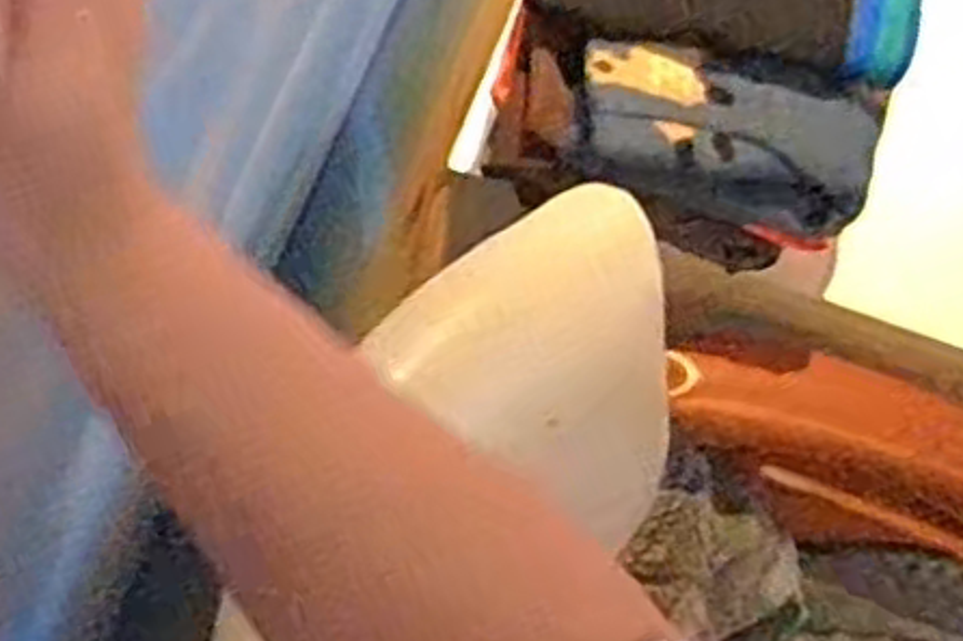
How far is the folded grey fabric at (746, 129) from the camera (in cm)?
80.1
